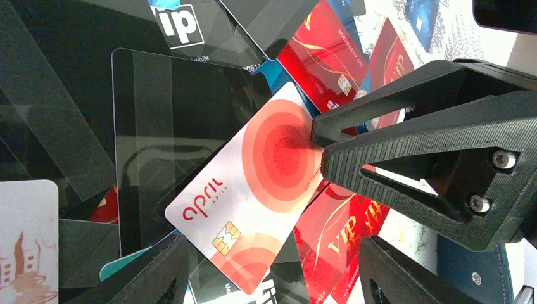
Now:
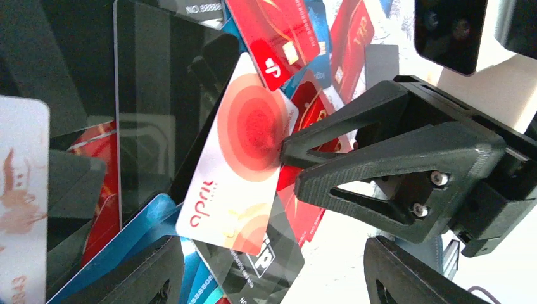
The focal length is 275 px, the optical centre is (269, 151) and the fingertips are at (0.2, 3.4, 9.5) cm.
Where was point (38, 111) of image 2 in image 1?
[47, 191]
